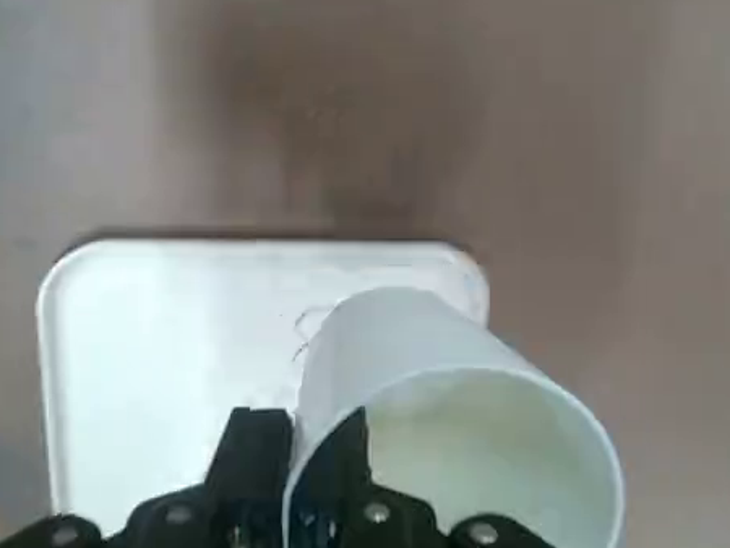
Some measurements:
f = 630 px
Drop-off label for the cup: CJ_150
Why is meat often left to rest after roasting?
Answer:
Resting lets the juices settle back through the meat so fewer run out when it is cut.
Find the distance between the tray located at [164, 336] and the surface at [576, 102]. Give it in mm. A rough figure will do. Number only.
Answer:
237
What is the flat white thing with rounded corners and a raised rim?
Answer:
It looks like a shallow white tray.
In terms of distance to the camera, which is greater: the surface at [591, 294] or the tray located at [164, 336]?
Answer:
surface at [591, 294]
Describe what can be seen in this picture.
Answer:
A black gripper holds a tilted white cup by its rim, over a white tray on a brownish surface.
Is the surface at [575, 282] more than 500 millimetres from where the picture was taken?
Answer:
no
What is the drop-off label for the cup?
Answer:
CJ_150
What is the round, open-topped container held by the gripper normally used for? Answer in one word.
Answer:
Drinking
